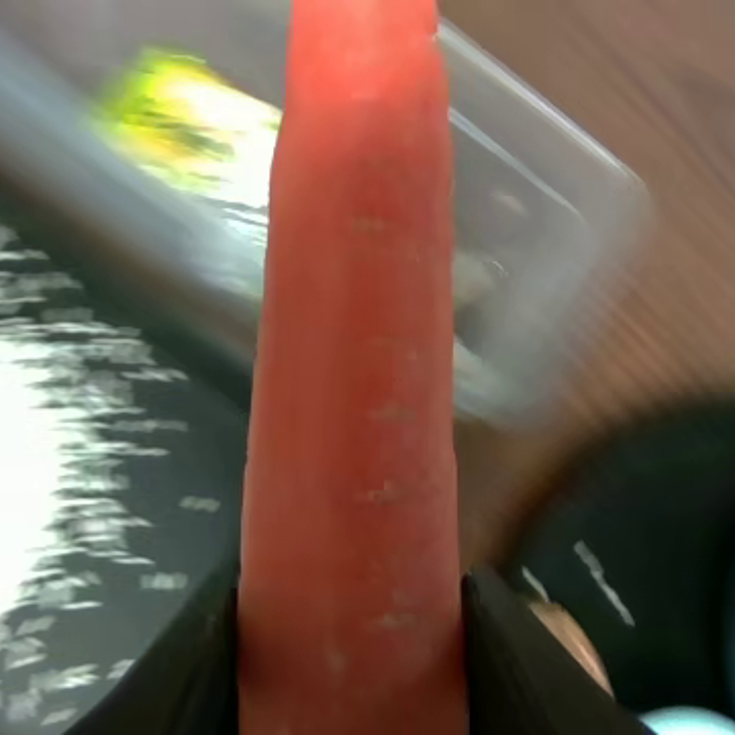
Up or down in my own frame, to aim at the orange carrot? up
